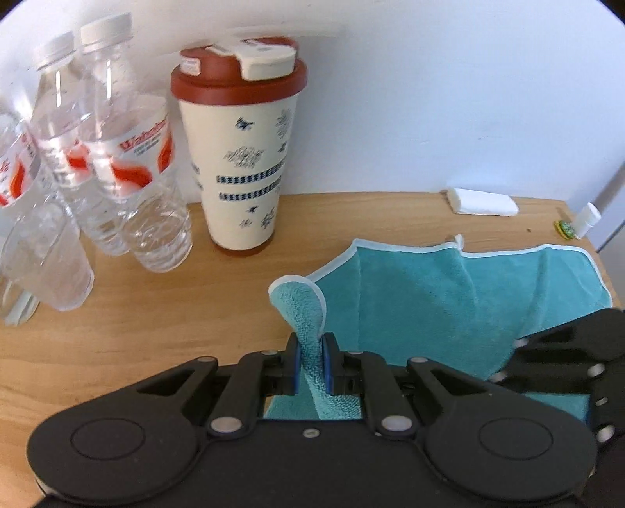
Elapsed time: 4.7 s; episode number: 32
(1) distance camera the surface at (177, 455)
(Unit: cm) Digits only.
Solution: 4
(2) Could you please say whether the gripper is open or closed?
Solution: The gripper is closed on part of the cloth.
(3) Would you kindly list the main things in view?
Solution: Bottles, clear cup, travel cup, cloth, small white items, gripper
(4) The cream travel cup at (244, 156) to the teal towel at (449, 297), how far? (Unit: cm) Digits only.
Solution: 24
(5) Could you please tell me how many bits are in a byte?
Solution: Eight bits
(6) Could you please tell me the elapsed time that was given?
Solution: The elapsed time given is 4.7 s.
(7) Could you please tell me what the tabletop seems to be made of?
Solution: Wood
